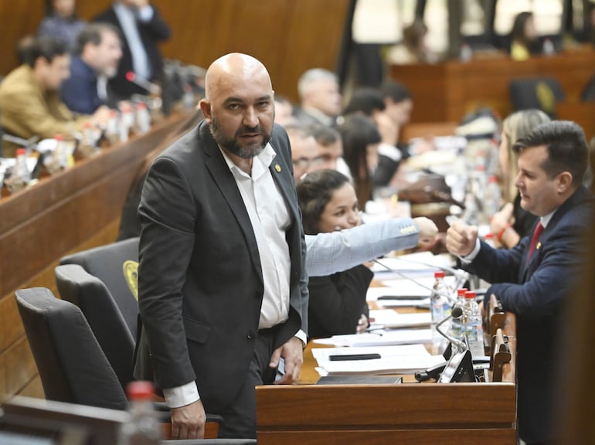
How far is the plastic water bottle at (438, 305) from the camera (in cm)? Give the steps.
Opposite edges: (440, 271), (440, 346)
True size ≈ 24.9 cm
Apparent size = 346 − 271 = 75 px
Focal length ≈ 1930 px
Depth = focal length × true size / apparent size = 1930 × 24.9 / 75 = 640.8 cm
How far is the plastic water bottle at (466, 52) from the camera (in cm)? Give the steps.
Opposite edges: (466, 43), (466, 62)
True size ≈ 24.7 cm
Apparent size = 62 − 43 = 19 px
Depth = focal length × true size / apparent size = 1930 × 24.7 / 19 = 2509.0 cm
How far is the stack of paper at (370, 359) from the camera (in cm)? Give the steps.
Opposite edges: (316, 362), (443, 358)
True size ≈ 37.3 cm
Apparent size = √((443 − 316)² + (362 − 358)²) = 127 px
Depth = focal length × true size / apparent size = 1930 × 37.3 / 127 = 566.8 cm
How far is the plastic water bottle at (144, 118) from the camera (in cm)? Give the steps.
Opposite edges: (142, 103), (142, 133)
True size ≈ 23.3 cm
Apparent size = 133 − 103 = 30 px
Depth = focal length × true size / apparent size = 1930 × 23.3 / 30 = 1499.0 cm
